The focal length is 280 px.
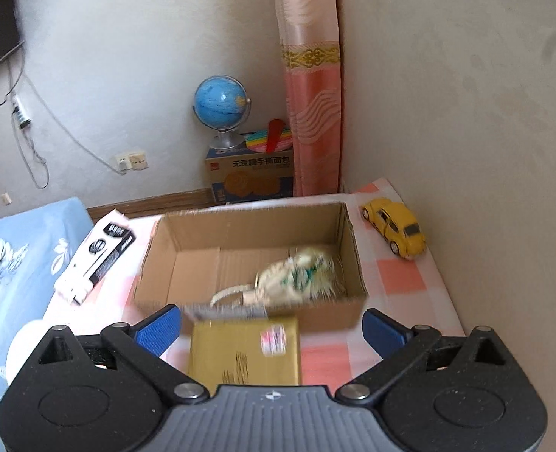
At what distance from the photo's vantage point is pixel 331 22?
1.891ft

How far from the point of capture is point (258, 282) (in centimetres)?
29.4

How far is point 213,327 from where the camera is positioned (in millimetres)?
229

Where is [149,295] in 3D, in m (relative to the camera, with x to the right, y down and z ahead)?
(-0.138, 0.073, 0.275)

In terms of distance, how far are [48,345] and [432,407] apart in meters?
0.106

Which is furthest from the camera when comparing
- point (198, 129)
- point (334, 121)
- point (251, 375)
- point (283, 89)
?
point (198, 129)

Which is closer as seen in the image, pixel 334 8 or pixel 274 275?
pixel 274 275

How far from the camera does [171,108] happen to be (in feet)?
3.549

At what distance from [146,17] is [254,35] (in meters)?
0.451

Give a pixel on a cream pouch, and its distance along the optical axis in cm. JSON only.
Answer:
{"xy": [294, 278], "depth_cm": 28.1}

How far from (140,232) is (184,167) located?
0.914m

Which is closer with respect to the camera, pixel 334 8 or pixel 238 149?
pixel 334 8

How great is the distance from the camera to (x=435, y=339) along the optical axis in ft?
0.244

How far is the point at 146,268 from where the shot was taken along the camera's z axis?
280 mm

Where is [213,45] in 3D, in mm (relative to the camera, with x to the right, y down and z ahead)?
(-246, -715, 926)

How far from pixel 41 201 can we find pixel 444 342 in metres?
1.971

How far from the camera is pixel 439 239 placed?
32.3 centimetres

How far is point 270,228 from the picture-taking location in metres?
0.350

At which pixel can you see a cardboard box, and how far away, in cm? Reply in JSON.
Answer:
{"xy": [245, 227], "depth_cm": 34.9}
